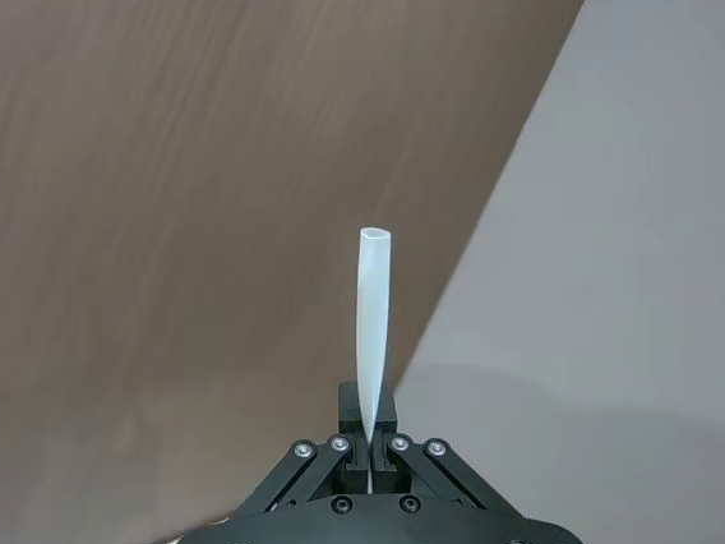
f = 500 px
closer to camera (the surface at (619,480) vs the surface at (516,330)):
the surface at (619,480)
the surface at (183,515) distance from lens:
50 cm
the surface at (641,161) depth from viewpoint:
66 cm
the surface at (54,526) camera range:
37 cm
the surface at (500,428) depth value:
71 cm
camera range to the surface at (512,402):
71 cm
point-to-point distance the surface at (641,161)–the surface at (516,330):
27 cm
